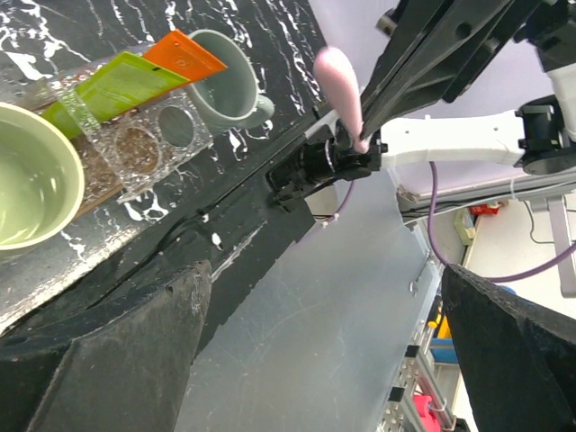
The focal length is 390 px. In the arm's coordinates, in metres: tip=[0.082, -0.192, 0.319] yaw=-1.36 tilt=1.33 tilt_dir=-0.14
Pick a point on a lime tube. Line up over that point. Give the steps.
Lime tube: pixel (109, 90)
Where the gripper would land: (29, 297)
Offset right in the picture ~ -0.021 m (as if seen from straight overhead; perspective puts the point's pixel right of the landing spot)
Offset up in the picture ~ 0.132 m
Picture right, in the arm's axes = (cos(yaw), sin(yaw)) = (cos(-1.36), sin(-1.36)) = (0.209, -0.978)
Picture up, in the arm's axes = (-sin(yaw), cos(yaw)) = (0.978, 0.209)
Move = offset right * picture right + offset up * picture up = -0.021 * (0.209, -0.978) + 0.132 * (0.978, 0.209) = (0.125, 0.048) m
Target = tip + move = (0.082, -0.192) + (0.125, 0.048) = (0.207, -0.144) m
Length of the move = sqrt(0.125**2 + 0.048**2) = 0.134 m
Lined up before the move (within 0.02 m)? 0.134 >= 0.02, so no
